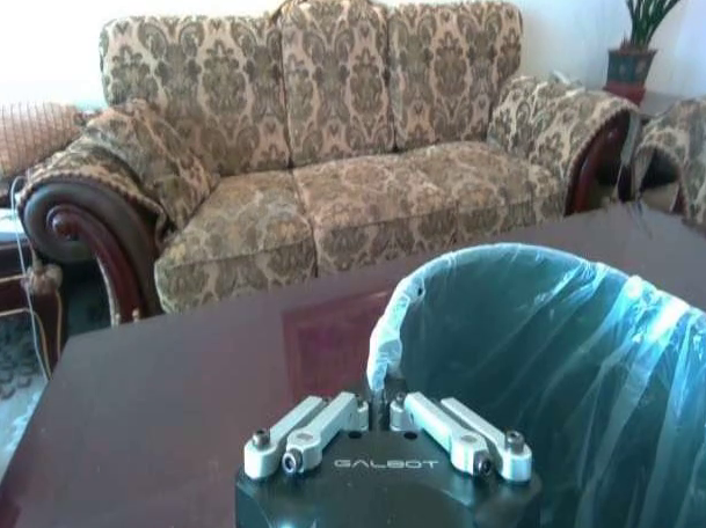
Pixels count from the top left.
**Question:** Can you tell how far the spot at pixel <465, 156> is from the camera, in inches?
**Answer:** 68.7 inches

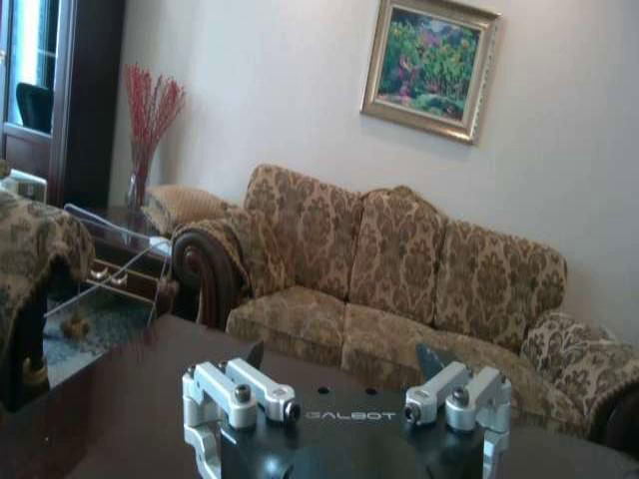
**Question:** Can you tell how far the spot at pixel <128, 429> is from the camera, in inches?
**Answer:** 23.1 inches

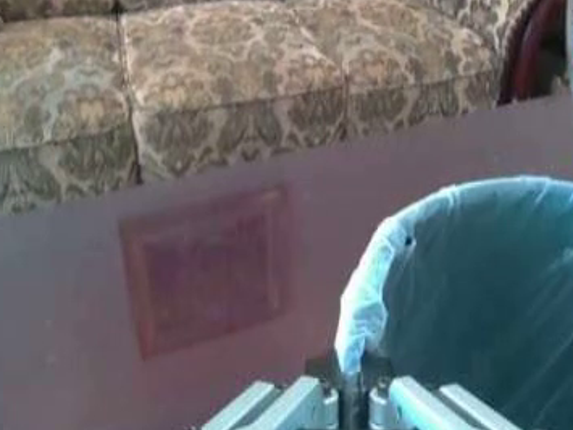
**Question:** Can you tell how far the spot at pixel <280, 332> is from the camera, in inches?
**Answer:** 27.0 inches

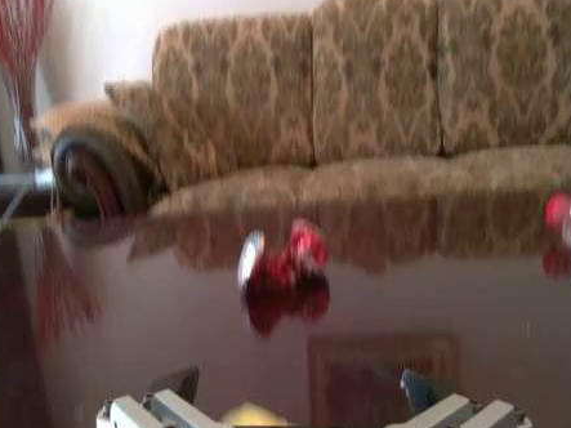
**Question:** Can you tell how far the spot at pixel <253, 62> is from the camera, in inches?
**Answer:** 72.7 inches

